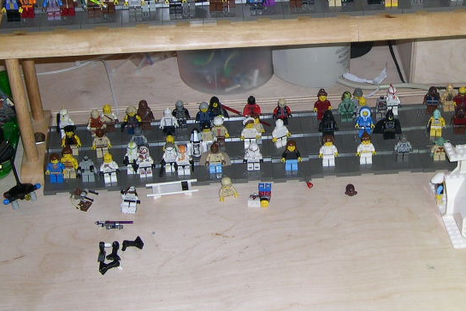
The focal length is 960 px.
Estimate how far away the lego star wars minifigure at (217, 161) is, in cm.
122.2
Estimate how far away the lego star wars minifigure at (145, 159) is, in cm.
121.1
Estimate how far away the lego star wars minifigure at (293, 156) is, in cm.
125.6
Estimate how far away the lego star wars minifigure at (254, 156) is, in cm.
125.8
